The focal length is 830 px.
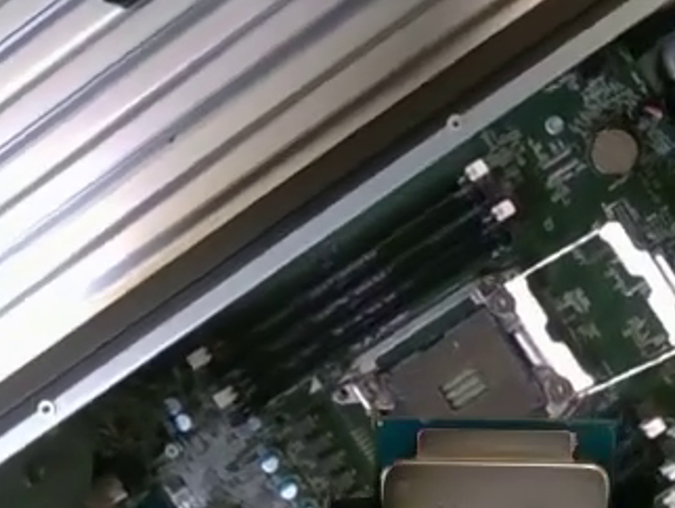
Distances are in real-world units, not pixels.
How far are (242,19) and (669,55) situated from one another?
198mm

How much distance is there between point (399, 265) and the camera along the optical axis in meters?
0.370

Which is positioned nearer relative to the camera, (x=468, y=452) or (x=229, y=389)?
(x=468, y=452)

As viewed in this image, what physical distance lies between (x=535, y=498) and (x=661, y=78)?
10.74 inches

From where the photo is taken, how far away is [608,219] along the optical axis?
32.7 cm

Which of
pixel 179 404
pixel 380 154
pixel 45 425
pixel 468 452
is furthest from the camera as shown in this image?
pixel 179 404

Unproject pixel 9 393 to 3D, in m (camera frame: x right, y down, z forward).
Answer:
(-0.091, 0.039, 0.241)

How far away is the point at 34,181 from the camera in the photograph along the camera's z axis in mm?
418

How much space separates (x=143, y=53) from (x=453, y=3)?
0.486 ft

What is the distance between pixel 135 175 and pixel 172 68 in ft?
0.177

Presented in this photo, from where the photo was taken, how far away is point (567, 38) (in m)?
0.210

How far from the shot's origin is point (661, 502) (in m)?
0.362

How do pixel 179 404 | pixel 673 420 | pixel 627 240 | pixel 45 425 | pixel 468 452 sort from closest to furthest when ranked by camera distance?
pixel 468 452
pixel 45 425
pixel 627 240
pixel 673 420
pixel 179 404

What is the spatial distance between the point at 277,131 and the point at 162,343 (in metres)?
0.186

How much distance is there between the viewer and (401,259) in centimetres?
36.9

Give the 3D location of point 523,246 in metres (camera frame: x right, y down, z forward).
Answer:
(0.083, -0.003, 0.362)

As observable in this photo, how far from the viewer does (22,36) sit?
412 mm

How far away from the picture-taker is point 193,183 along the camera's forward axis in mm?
407

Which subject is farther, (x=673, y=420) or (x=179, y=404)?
(x=179, y=404)

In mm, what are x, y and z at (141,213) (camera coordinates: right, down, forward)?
(-93, -19, 412)

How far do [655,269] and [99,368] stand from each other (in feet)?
0.691

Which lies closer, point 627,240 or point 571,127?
point 627,240

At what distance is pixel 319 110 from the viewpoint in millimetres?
395
